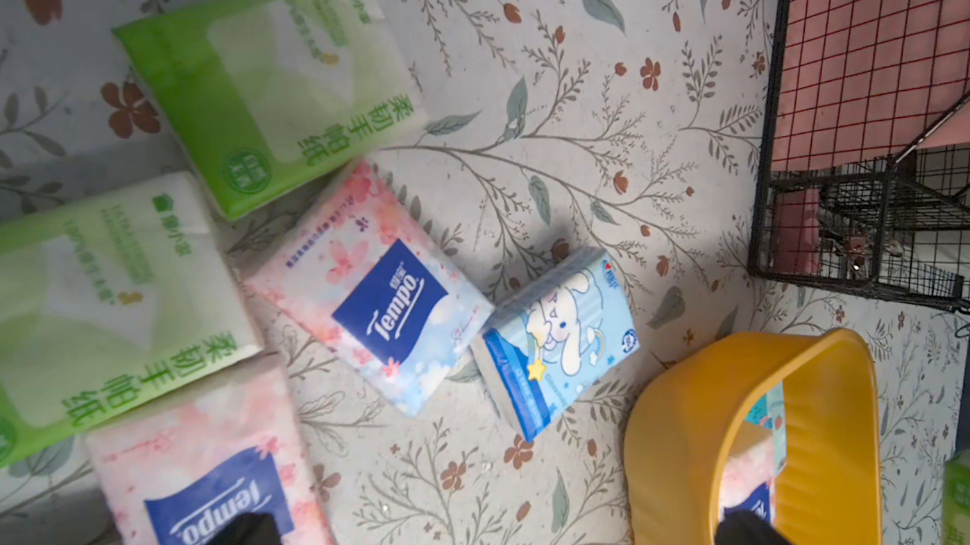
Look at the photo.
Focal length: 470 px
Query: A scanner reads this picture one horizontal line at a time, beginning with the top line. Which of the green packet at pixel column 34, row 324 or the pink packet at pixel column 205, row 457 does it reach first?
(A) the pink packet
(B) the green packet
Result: B
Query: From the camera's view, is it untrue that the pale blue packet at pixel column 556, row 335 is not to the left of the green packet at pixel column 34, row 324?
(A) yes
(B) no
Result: B
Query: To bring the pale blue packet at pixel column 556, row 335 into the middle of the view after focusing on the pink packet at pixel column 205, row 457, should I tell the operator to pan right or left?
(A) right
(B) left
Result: A
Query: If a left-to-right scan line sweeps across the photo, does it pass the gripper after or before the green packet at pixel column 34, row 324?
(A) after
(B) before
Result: A
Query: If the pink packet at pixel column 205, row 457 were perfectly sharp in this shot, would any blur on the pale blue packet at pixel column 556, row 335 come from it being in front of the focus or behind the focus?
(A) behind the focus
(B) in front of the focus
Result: A
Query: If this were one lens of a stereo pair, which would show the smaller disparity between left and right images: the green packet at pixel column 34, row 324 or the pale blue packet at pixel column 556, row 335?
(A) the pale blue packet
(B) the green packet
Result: A
